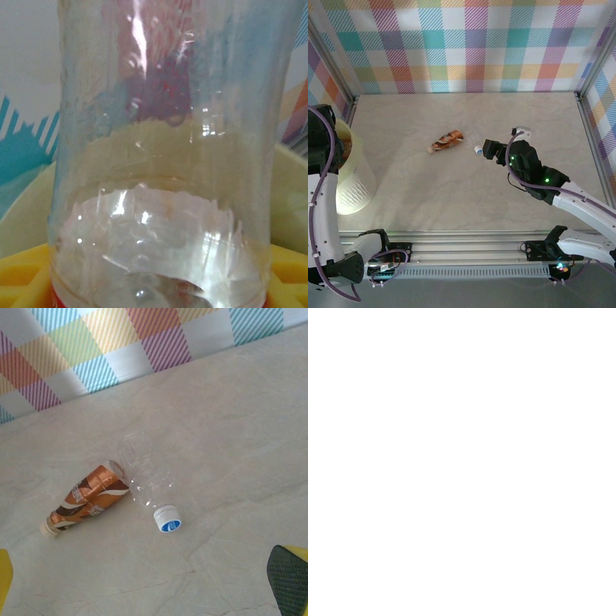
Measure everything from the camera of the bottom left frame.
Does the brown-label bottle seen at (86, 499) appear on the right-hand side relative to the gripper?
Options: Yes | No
No

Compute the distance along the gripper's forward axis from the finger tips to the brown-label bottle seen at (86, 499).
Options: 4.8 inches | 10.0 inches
10.0 inches

